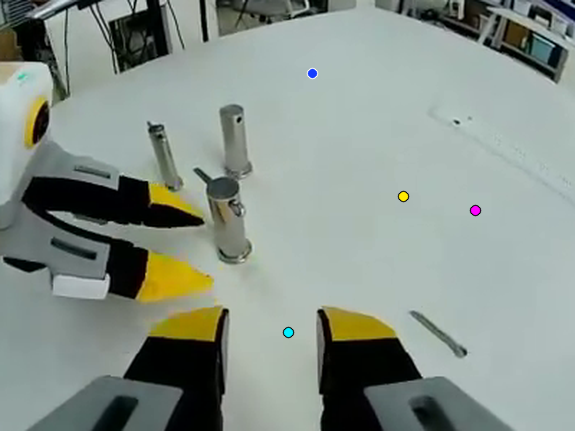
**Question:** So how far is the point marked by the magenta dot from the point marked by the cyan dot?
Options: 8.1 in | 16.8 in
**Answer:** 8.1 in

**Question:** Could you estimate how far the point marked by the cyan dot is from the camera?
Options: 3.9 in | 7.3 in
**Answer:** 7.3 in

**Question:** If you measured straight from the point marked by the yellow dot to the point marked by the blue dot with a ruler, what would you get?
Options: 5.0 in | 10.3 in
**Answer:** 10.3 in

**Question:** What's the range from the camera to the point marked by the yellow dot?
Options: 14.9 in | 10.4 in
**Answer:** 10.4 in

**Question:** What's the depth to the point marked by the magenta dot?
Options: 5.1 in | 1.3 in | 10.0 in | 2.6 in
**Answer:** 10.0 in

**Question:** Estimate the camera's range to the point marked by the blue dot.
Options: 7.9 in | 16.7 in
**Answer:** 16.7 in

